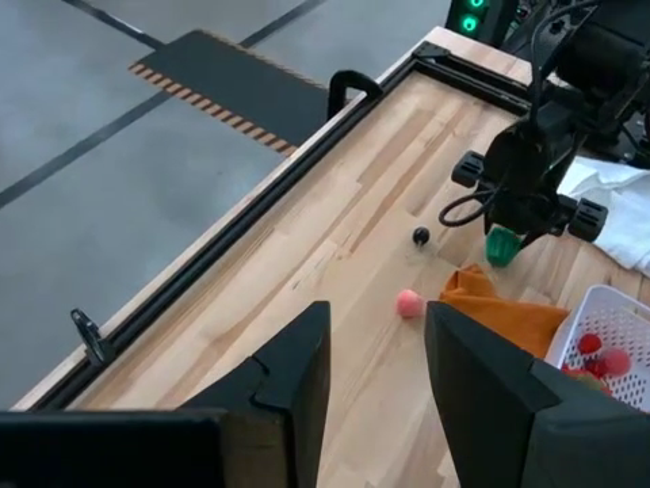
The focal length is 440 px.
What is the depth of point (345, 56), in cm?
244.7
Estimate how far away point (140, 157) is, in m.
1.872
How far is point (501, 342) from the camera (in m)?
0.082
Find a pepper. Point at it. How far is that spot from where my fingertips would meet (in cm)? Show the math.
Where the fingertips would meet: at (386, 324), depth: about 11.0 cm
Pepper: at (503, 244), depth: about 58.5 cm
Forward = object depth - fingertip depth = 58.5 - 11.0 = 47.5 cm
Right of the fingertips: about 20.1 cm
Down from the fingertips: about -2.3 cm
Total distance = sqrt(forward^2 + right^2 + down^2) = sqrt(47.5^2 + 20.1^2 + (-2.3)^2) = 51.6 cm
